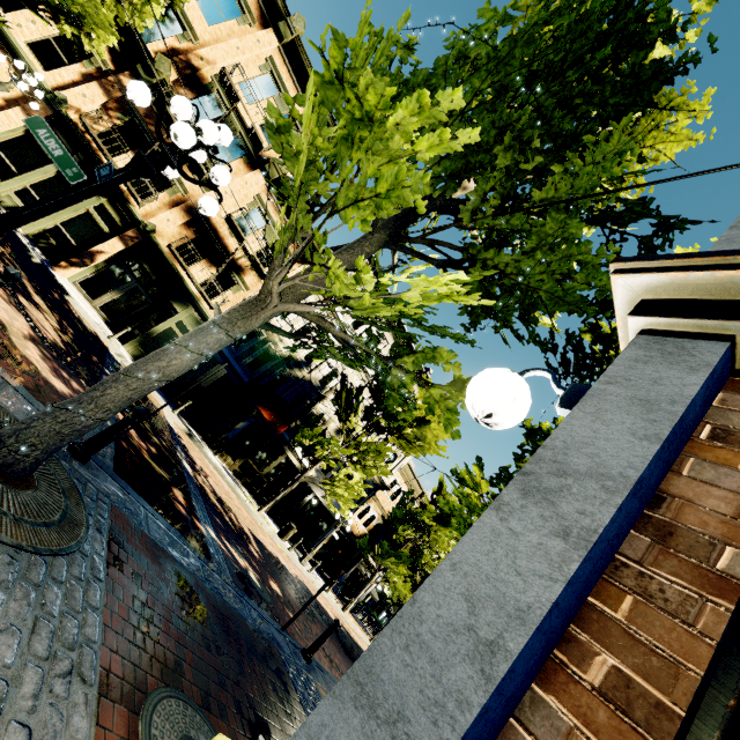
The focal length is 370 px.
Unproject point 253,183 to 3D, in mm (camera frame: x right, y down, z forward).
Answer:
(-5781, -9289, 18406)

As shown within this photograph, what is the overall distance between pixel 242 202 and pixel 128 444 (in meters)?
15.0

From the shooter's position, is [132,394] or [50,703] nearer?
[50,703]

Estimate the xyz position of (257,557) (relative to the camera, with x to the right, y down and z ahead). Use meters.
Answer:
(-3.32, 5.53, 10.90)

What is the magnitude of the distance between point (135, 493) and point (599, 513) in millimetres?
5977

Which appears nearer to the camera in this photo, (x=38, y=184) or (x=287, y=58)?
(x=38, y=184)

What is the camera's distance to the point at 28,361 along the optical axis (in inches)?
223

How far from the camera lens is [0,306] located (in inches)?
250

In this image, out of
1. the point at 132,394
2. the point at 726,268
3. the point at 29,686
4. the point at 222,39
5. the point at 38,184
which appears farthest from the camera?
the point at 222,39

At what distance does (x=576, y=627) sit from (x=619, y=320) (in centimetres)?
143

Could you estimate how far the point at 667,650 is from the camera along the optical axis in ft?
2.90

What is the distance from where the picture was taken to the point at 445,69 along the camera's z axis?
13.3 ft

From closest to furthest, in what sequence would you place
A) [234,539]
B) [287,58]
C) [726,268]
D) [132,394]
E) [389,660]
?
[389,660] → [726,268] → [132,394] → [234,539] → [287,58]

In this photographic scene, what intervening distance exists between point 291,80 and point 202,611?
896 inches

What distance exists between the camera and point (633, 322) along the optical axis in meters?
1.63

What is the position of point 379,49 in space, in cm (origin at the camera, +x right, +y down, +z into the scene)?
(7, -230, 265)

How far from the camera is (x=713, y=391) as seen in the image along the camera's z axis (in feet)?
4.39

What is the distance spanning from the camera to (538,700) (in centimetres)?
91

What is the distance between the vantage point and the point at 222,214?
1812cm

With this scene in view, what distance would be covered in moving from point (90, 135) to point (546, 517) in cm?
2039

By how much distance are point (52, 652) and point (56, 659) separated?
46 millimetres

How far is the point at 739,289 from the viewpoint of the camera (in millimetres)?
1404

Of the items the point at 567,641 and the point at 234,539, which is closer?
the point at 567,641
